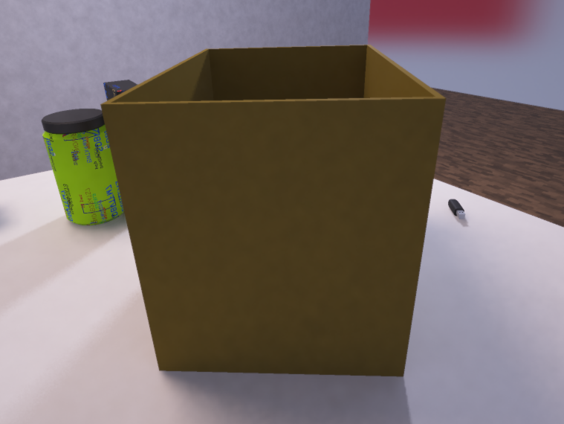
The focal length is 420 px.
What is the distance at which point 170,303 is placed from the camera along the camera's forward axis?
0.313 meters

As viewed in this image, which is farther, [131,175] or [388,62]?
[388,62]

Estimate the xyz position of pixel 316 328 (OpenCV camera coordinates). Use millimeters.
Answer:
(26, 88, 317)

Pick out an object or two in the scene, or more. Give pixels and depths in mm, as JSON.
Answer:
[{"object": "jar", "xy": [82, 165], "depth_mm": 533}, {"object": "plug", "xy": [456, 208], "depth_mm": 570}]

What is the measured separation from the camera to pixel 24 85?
2.441m

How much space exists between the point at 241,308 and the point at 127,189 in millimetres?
119

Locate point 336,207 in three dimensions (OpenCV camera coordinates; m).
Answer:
(0.035, -0.003, 0.270)

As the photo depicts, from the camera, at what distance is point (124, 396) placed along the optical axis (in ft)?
1.065

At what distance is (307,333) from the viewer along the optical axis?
1.049 feet

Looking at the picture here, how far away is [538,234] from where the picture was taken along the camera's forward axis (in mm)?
526

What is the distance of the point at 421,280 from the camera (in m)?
0.447

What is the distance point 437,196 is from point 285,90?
285 mm

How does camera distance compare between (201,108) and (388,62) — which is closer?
(201,108)

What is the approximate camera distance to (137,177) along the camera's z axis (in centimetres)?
26.6

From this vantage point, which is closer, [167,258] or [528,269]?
[167,258]

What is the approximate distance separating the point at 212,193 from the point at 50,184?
1.852 feet

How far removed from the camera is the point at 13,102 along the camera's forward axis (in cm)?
242.6

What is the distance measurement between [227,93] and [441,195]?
1.153 ft
